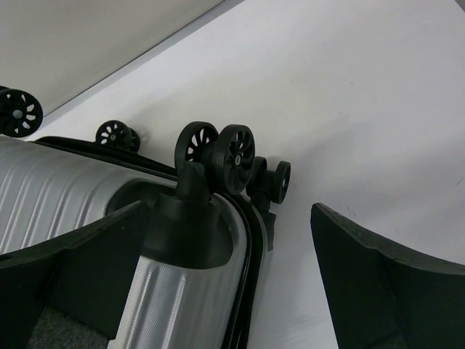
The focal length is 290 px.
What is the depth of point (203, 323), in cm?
19.2
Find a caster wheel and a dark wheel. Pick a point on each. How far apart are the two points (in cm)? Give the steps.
Caster wheel: at (113, 134), depth ≈ 42.8 cm
Dark wheel: at (196, 139), depth ≈ 23.0 cm
Offset in the image plane ≈ 15.6 cm
Depth offset = 42.8 - 23.0 = 19.8 cm
Straight-line distance = √(offset in the image plane² + depth offset²) = √(15.6² + 19.8²) = 25.2 cm
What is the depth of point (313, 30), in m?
0.424
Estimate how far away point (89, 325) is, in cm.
9.3
